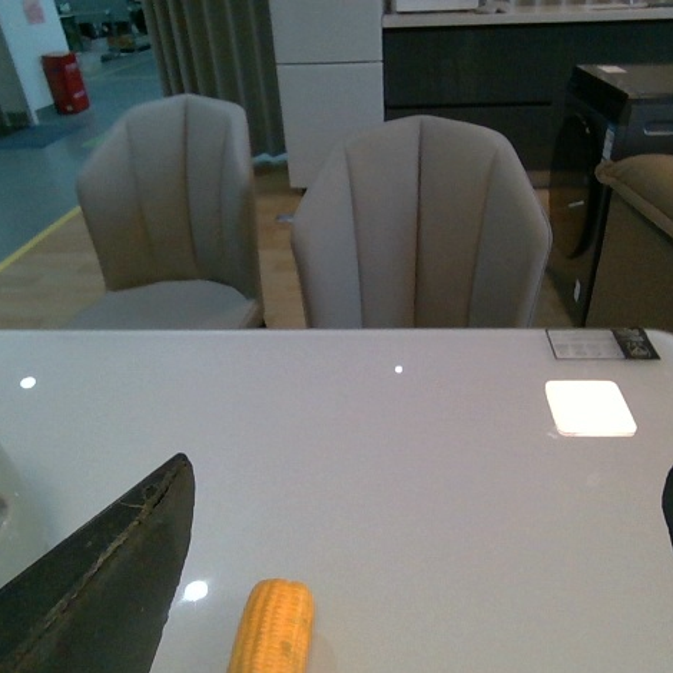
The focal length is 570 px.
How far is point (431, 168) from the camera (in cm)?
103.1
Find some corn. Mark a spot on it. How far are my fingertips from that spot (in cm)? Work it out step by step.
Where the fingertips would meet: at (426, 478), depth ≈ 10.0 cm
Corn: at (271, 636), depth ≈ 37.4 cm
Forward = object depth − fingertip depth = 37.4 − 10.0 = 27.4 cm
Right of the fingertips ≈ -8.0 cm
Down from the fingertips ≈ 16.6 cm
Distance = √(forward² + right² + down²) = √(27.4² + (-8.0)² + 16.6²) = 33.0 cm
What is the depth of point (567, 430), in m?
0.642
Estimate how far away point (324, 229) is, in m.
1.022
